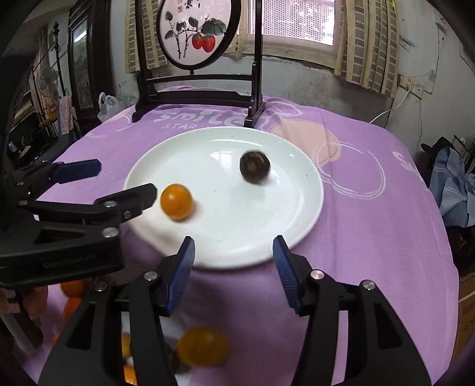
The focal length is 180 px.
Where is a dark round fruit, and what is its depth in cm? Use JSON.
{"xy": [254, 168], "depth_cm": 22.8}
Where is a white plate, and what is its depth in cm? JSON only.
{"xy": [237, 229], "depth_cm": 19.4}
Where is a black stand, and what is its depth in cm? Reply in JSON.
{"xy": [256, 84], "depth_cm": 34.7}
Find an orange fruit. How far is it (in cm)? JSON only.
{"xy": [177, 202], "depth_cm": 18.7}
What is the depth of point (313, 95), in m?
0.82
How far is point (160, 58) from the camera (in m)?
0.81
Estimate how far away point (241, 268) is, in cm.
16.8
